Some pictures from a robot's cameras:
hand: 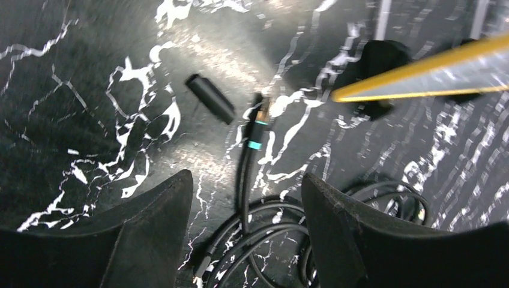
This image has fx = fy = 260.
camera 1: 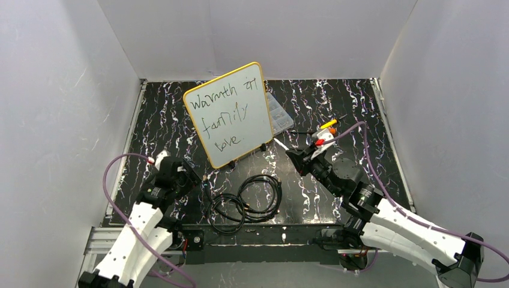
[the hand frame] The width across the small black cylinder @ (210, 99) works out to 0.6 inches.
